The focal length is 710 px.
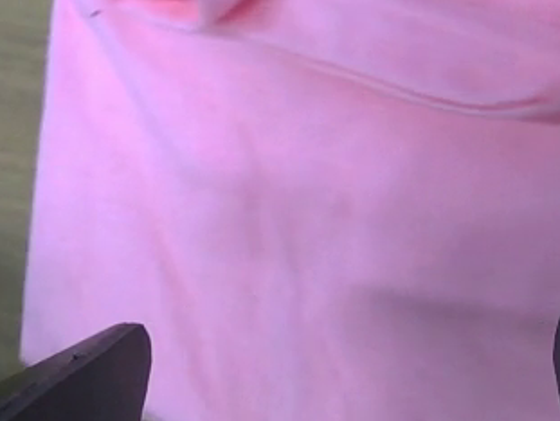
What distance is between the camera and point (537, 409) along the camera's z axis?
0.629 ft

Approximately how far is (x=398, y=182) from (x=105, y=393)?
0.357ft

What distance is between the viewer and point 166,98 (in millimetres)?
249

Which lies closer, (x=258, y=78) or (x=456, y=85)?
(x=456, y=85)

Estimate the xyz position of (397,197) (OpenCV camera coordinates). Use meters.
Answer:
(0.034, -0.004, 0.207)

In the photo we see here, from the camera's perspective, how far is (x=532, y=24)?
17.7cm

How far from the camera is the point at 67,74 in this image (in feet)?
0.901

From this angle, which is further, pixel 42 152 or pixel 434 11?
pixel 42 152

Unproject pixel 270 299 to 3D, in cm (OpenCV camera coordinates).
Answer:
(-0.3, 3.0, 23.9)

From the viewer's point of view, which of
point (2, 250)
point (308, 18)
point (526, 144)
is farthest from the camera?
point (2, 250)

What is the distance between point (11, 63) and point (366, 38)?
15.4 cm

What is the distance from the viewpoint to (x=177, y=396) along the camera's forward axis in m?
0.271

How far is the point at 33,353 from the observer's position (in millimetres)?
316

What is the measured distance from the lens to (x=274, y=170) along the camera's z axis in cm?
22.9

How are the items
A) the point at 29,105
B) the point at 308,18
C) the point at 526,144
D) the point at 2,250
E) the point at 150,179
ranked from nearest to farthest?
the point at 526,144 < the point at 308,18 < the point at 150,179 < the point at 29,105 < the point at 2,250

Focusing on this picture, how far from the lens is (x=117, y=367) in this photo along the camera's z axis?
13.5 cm

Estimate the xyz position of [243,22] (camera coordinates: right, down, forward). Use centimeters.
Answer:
(-1.1, -5.8, 22.7)

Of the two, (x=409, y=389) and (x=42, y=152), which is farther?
(x=42, y=152)

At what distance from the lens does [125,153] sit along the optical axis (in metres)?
0.265

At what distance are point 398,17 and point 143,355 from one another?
11.4 cm

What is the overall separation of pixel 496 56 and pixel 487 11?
1.2 centimetres

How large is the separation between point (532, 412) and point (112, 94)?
0.177 m

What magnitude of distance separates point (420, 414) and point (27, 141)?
0.185 metres
